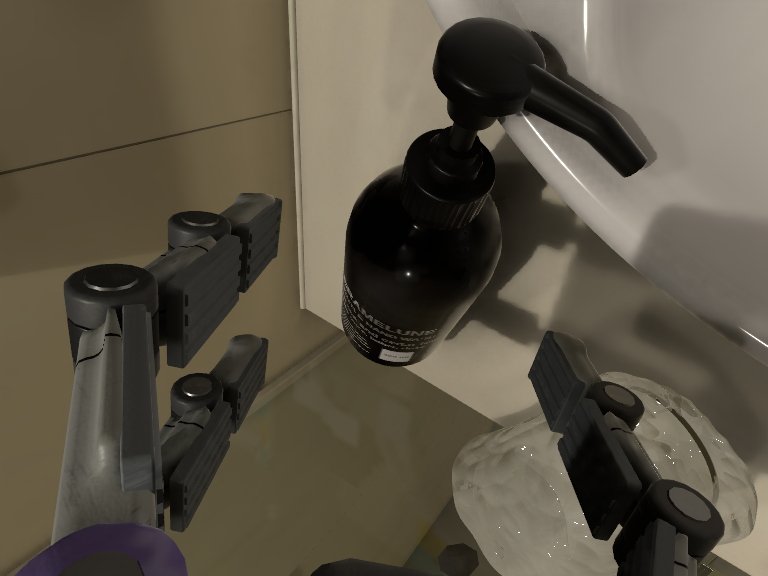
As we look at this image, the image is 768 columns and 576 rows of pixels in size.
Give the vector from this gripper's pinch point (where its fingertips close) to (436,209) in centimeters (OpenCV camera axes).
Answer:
(1.0, -4.4, -0.6)

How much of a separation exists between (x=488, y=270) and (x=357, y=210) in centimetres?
5.6

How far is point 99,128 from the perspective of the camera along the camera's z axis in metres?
0.21

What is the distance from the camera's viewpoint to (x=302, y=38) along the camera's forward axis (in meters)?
0.27

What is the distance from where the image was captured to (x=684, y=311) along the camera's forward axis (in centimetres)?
20.3

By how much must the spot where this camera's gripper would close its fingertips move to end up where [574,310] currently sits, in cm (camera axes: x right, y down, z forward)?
(9.1, -0.8, 8.3)

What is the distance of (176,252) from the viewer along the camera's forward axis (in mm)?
102

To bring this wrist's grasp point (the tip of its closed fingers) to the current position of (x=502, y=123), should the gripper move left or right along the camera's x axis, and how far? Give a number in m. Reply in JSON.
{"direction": "right", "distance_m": 0.027}

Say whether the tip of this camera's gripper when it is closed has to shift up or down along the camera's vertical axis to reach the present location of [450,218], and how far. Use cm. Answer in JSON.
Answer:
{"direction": "up", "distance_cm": 4.2}

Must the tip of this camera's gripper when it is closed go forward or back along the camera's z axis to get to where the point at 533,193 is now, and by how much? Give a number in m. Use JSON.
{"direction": "forward", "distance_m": 0.070}

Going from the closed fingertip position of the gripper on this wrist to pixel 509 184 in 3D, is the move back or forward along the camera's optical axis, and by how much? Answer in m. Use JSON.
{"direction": "forward", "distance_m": 0.076}

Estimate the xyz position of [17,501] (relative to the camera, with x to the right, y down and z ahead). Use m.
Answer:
(-0.203, 0.118, 0.254)

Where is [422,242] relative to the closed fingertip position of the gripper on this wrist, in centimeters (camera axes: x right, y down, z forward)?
(0.7, -3.5, 0.8)

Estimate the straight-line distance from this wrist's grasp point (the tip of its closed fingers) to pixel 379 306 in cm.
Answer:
3.9

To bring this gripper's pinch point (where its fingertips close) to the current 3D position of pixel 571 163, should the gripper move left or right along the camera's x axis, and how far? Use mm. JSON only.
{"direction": "right", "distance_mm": 43}

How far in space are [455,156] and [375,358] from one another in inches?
5.81

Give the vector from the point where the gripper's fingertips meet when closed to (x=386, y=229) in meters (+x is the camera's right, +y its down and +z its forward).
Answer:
(-0.006, -0.040, 0.012)

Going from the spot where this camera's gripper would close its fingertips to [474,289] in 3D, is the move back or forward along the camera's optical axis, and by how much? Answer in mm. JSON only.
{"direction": "forward", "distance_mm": 24}

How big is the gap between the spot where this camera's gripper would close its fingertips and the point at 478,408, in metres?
0.18
